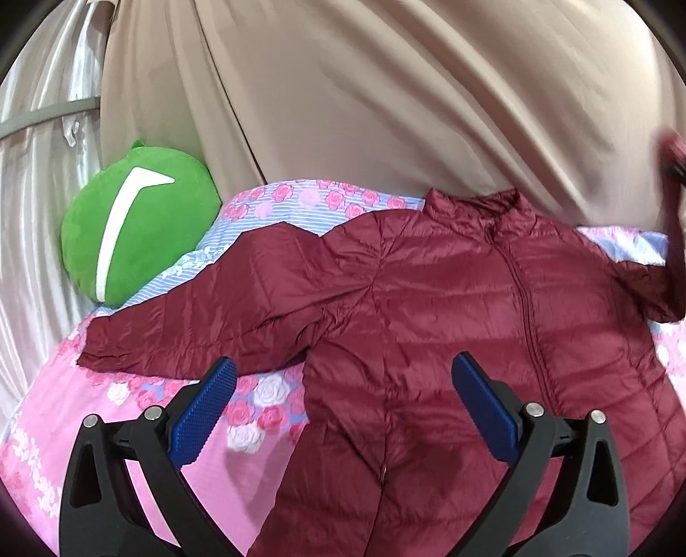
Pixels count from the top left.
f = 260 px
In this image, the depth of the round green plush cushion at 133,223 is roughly 14.6 inches.
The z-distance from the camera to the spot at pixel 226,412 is 8.7 inches.
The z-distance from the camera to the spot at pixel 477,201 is 15.8 inches.
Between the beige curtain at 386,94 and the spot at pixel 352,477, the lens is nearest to the spot at pixel 352,477.
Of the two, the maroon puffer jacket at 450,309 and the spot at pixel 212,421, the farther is the maroon puffer jacket at 450,309.
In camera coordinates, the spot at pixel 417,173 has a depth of 16.0 inches.
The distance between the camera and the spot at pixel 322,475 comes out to 5.9 inches.
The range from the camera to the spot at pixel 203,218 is 17.7 inches.
